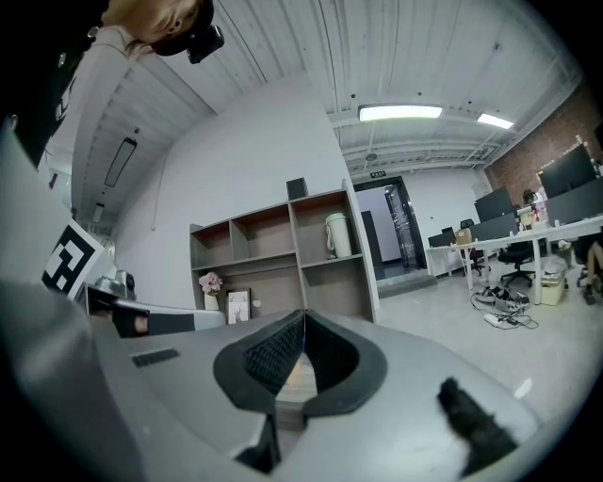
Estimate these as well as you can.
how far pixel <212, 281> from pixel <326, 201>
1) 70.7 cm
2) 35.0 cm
1) 70.7 cm
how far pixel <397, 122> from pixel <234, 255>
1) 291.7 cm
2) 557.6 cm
1) 291.7 cm
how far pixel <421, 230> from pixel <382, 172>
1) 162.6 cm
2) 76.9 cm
1) 162.6 cm
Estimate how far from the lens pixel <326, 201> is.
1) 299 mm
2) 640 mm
2) 640 mm
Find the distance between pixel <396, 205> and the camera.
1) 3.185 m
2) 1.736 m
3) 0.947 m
1) 3.185 m
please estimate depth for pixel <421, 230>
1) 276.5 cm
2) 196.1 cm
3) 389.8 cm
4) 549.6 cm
1) 276.5 cm
